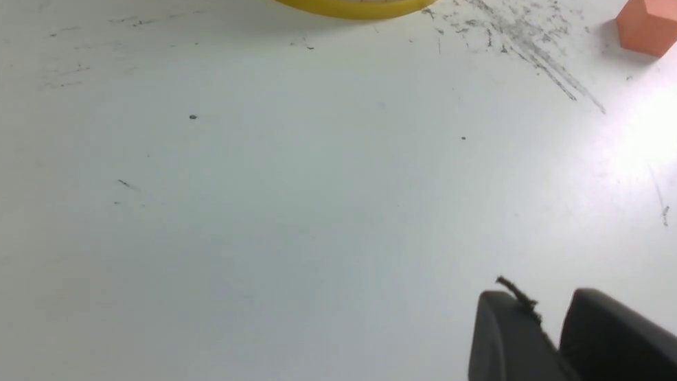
| farther object (pixel (278, 35) | pixel (193, 377)) | pixel (278, 35) |
| depth separation pixel (422, 276) to pixel (456, 132) | 2.5 inches |
| deeper of pixel (53, 298) and pixel (263, 82) | pixel (263, 82) |
| sensor-to-pixel (469, 158) distance | 16.1 inches |
| range pixel (263, 82) to pixel (278, 35) | 1.8 inches |
